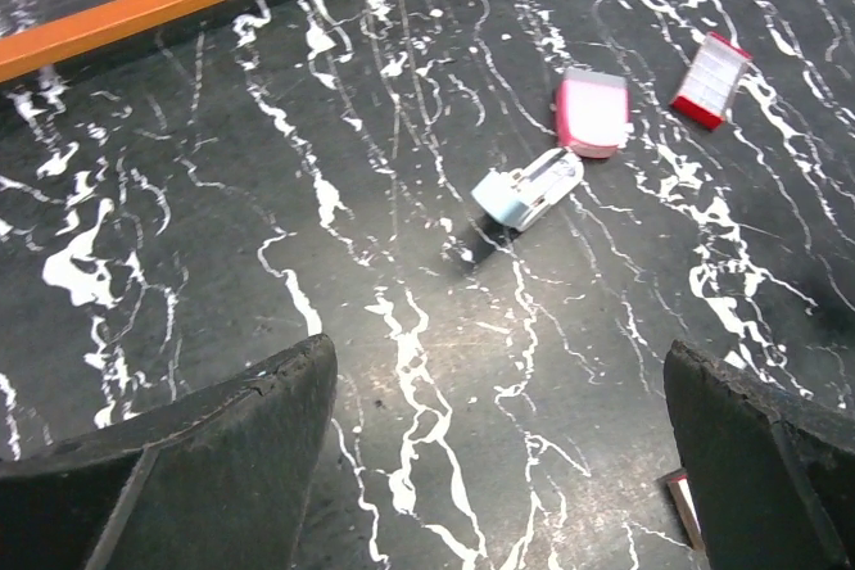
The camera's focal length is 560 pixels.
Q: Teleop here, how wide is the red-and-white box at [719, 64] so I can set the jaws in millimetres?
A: ~38 mm
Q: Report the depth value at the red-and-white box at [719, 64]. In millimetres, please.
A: ~402 mm
